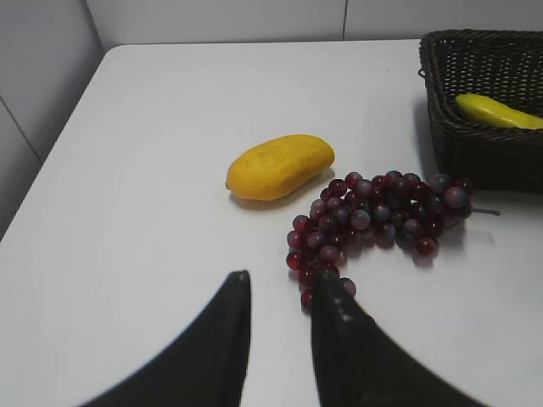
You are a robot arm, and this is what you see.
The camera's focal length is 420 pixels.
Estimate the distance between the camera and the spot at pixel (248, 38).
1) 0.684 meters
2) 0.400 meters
1
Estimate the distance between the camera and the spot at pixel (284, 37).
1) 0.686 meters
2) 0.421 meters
1
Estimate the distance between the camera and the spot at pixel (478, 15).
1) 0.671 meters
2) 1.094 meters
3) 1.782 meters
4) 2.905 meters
1
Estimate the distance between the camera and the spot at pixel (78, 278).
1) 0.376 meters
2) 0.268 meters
1
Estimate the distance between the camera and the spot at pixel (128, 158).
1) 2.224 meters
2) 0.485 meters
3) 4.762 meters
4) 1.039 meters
2
